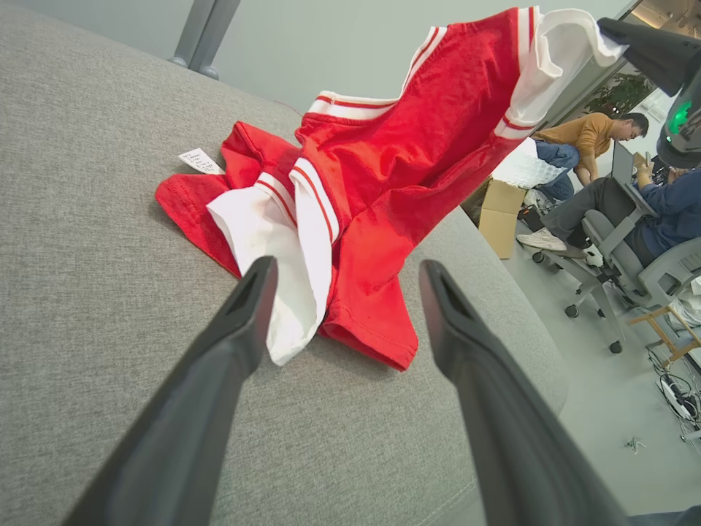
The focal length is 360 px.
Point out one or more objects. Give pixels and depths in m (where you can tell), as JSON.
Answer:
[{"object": "garment", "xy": [396, 160]}, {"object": "cardboard box", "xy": [498, 215], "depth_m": 1.616}]

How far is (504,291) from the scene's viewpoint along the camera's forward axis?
0.513 metres

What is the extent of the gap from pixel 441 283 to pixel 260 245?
0.163m

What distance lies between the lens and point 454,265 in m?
0.456

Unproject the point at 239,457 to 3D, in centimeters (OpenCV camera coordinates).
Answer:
(-5.4, 9.6, 17.6)

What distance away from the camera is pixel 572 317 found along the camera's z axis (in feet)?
6.179

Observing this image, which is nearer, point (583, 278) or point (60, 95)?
point (60, 95)

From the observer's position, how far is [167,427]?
6.1 centimetres

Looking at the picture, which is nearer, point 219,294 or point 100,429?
point 100,429

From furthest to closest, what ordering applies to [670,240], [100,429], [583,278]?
1. [583,278]
2. [670,240]
3. [100,429]

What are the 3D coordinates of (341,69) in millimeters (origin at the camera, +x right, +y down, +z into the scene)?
(-20, -432, 788)

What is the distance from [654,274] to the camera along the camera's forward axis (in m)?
1.537

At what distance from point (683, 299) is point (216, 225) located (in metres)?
2.086

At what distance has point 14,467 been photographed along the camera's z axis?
122 millimetres

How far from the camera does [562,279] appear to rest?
2.147 metres

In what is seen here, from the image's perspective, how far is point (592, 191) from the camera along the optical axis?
1.881 metres

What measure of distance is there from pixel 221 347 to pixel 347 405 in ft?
0.578

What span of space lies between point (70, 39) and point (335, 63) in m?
0.581
